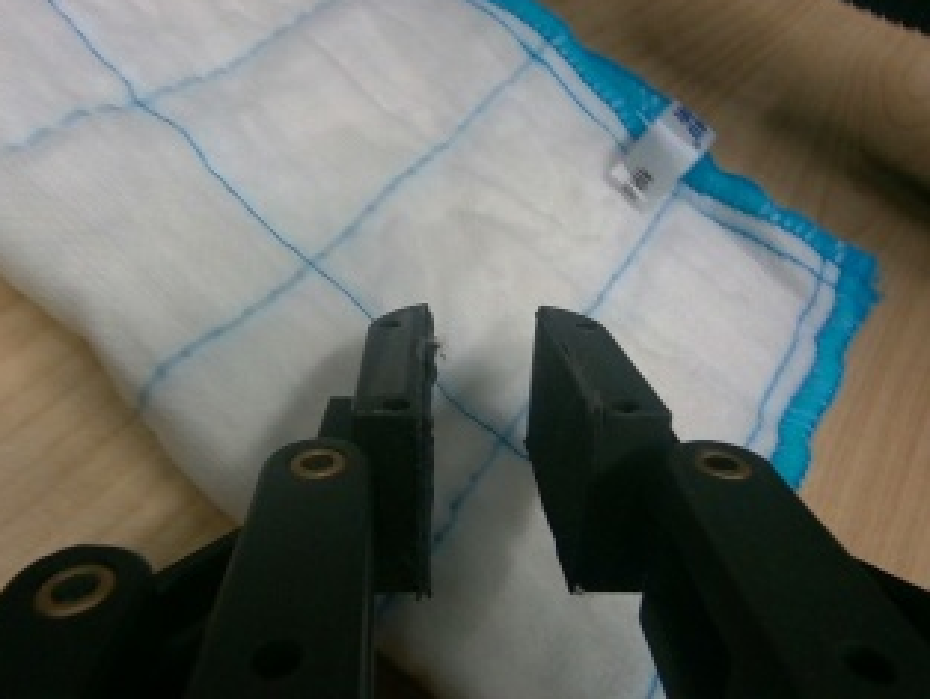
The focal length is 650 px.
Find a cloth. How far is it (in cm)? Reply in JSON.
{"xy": [245, 168], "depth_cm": 13.1}
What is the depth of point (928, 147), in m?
0.20
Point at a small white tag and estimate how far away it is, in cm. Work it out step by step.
Position in the image: (678, 138)
Endpoints: (639, 137), (682, 174)
Apparent span = √((682 − 639)² + (174 − 137)²) = 57 px
Physical span ≈ 1.3 cm
Depth = focal length × physical span / apparent span = 650 × 1.3 / 57 = 14.8 cm
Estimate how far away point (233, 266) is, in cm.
11.8
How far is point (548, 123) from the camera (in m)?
0.16
